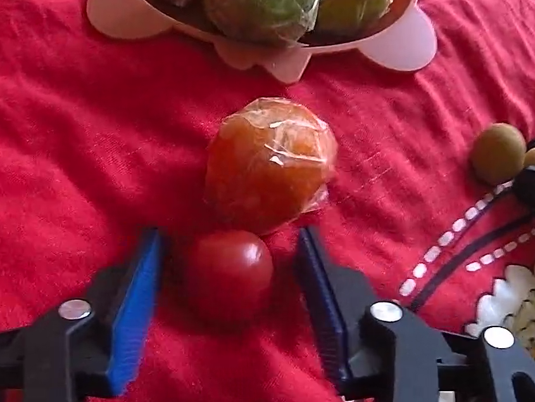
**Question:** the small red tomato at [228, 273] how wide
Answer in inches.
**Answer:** about 1 inch

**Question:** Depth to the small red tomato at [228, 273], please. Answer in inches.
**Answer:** about 4 inches

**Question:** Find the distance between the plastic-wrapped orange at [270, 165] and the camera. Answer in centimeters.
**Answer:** about 11 centimeters

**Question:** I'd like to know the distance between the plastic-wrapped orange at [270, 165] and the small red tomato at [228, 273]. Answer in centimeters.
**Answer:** about 3 centimeters

